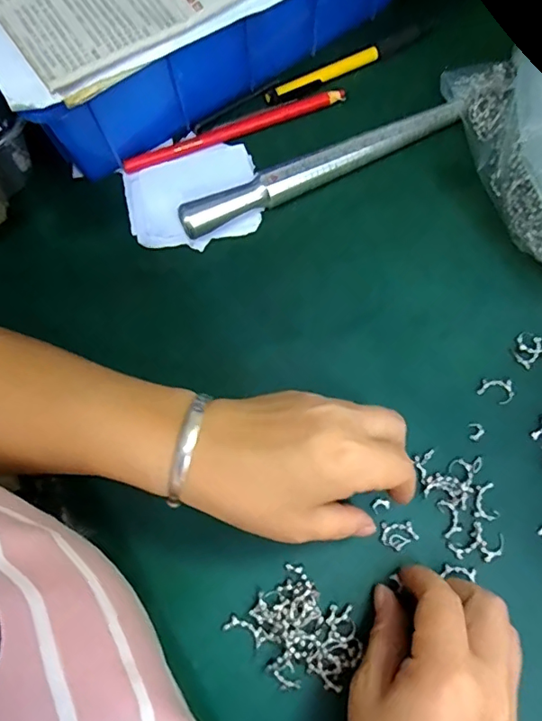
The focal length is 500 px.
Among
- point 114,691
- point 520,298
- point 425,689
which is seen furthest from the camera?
point 520,298

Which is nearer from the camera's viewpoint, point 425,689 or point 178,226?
point 425,689

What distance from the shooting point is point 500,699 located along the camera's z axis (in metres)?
0.217

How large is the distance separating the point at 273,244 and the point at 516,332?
0.168 meters

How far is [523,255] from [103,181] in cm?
29.0

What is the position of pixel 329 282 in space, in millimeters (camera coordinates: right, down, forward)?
(39, -51, 332)

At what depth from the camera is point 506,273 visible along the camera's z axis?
1.094 ft

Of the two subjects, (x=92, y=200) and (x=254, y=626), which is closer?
(x=254, y=626)

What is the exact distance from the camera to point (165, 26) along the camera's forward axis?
0.261 m

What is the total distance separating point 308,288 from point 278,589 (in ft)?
0.605

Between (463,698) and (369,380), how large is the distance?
168mm

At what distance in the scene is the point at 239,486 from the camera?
221 mm

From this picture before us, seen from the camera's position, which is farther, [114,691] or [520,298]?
[520,298]

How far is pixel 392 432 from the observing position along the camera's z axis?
25.7cm

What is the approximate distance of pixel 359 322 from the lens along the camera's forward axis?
0.324 metres

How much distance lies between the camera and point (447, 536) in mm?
296

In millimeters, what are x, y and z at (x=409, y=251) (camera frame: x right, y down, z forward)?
(92, -73, 336)

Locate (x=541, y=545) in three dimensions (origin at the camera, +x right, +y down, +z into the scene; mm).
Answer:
(159, 109, 296)

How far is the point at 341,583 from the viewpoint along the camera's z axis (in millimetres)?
290

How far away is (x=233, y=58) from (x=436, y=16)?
0.532 feet

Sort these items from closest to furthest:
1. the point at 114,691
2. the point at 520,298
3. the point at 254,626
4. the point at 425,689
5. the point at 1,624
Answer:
the point at 1,624 < the point at 114,691 < the point at 425,689 < the point at 254,626 < the point at 520,298

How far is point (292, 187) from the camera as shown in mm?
334

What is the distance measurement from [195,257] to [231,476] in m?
0.174
